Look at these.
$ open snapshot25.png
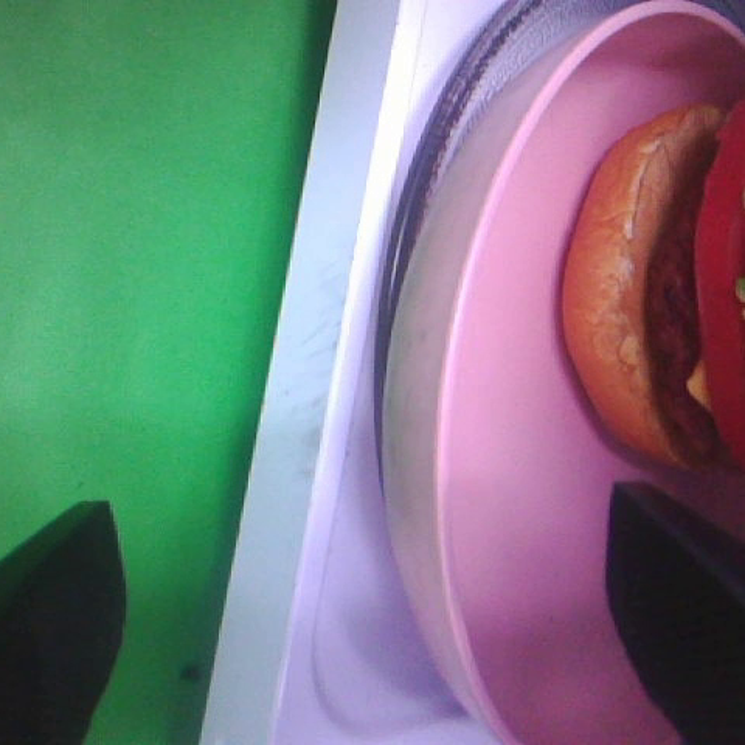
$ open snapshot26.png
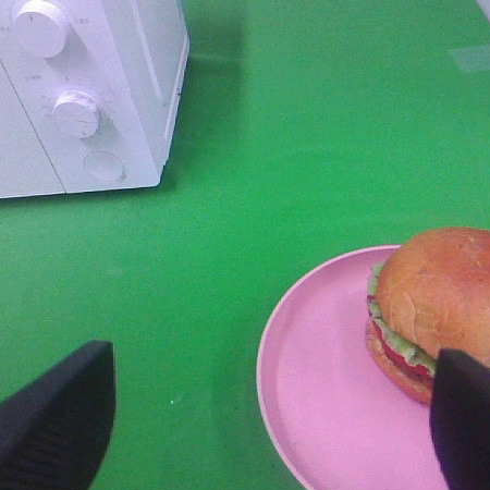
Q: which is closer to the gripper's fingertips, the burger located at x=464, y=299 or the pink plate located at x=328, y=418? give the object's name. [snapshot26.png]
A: the burger
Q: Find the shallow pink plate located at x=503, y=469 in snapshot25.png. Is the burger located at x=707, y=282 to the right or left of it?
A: right
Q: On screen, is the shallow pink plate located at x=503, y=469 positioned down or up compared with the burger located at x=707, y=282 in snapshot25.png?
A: down
